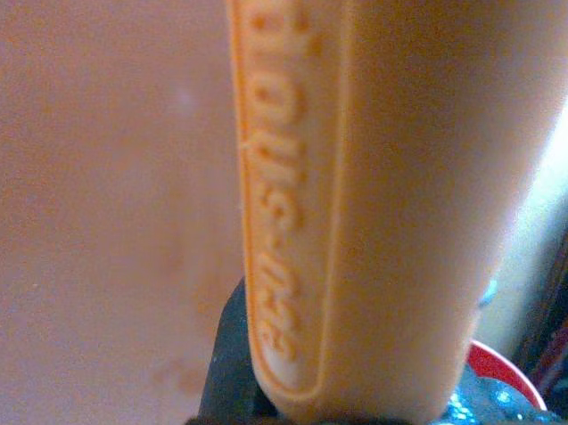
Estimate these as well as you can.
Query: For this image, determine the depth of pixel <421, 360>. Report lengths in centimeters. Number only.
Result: 5.4
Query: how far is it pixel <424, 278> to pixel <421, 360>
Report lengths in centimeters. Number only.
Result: 1.5
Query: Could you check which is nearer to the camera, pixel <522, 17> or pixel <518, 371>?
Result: pixel <522, 17>
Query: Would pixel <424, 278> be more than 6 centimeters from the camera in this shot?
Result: No.
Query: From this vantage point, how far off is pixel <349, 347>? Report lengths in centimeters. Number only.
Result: 5.4
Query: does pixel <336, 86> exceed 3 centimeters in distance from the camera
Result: Yes.
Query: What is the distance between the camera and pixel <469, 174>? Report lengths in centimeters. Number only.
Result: 4.2
